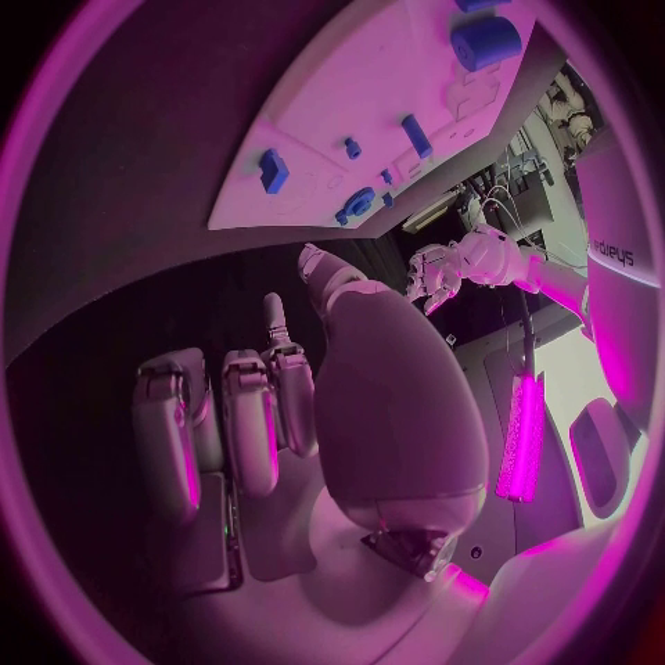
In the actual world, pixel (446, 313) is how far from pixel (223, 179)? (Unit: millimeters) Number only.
3610
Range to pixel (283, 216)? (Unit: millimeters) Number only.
235
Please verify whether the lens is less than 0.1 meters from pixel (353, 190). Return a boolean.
False
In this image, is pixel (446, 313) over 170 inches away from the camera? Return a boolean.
False
